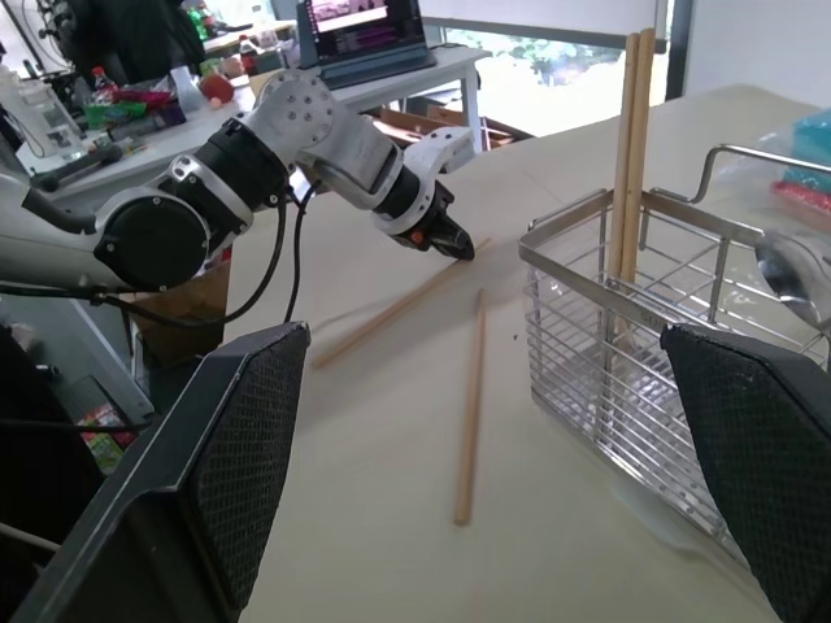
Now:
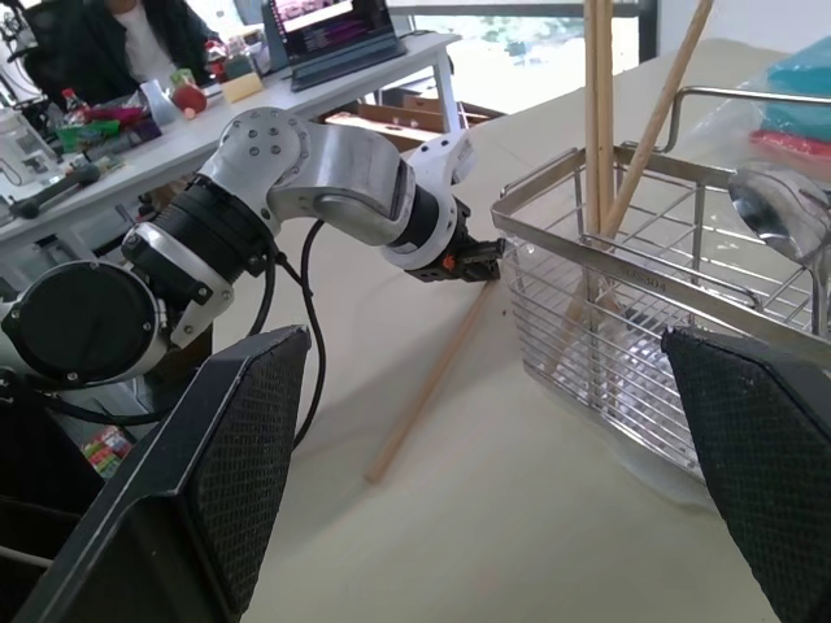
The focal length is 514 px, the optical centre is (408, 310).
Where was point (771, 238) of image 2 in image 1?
[792, 301]
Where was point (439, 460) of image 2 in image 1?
[441, 479]
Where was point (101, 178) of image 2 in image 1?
[123, 158]
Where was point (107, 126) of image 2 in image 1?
[133, 107]
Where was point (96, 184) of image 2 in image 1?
[117, 164]
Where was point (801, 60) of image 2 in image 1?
[828, 118]
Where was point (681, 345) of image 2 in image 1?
on the gripper
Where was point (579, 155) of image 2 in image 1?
[607, 195]
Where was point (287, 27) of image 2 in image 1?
[320, 28]
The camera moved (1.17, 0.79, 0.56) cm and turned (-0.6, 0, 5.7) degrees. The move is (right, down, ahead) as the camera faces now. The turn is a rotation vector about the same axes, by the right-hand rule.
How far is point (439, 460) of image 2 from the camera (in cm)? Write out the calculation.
In image 1: (441, 479)
Lens distortion: small
With the camera's turn undone = (441, 479) rotated by (0.6, 0, -5.7) degrees = (457, 469)
Shift in x = 457 - 439 = 18 px
Pixels from centre = 457 - 408 = 49 px
Depth = (focal length * move right - pixels from centre * move ahead) / shift = (514 * 1.17 - 49 * 0.56) / 18 = (601.38 - 27.44) / 18 = 573.94 / 18 = 31.9 cm
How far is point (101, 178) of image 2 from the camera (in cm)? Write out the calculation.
In image 1: (123, 158)
Lens distortion: small
With the camera's turn undone = (123, 158) rotated by (0.6, 0, -5.7) degrees = (108, 181)
Shift in x = 108 - 101 = 7 px, too small to triangulate
Depth by eye ≈ 115.0 cm
